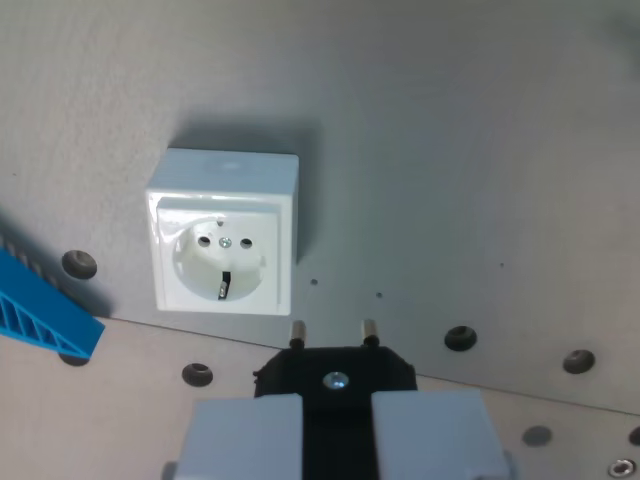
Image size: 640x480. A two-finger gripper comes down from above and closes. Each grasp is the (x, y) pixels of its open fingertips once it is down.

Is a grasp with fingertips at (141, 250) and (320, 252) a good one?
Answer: Yes

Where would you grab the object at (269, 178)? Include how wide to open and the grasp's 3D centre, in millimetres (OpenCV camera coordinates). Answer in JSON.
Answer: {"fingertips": [[142, 221], [316, 229]], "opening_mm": 81, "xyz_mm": [-44, -9, 284]}

